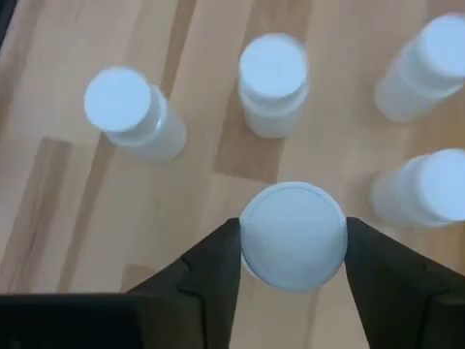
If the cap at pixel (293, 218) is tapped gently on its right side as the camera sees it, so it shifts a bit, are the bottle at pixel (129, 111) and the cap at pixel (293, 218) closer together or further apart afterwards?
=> closer together
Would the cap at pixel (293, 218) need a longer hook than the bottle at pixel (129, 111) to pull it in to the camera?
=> no
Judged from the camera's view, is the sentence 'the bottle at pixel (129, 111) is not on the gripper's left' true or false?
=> false
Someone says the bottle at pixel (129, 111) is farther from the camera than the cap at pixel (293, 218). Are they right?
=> yes
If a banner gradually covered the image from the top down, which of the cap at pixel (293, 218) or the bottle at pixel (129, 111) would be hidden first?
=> the bottle
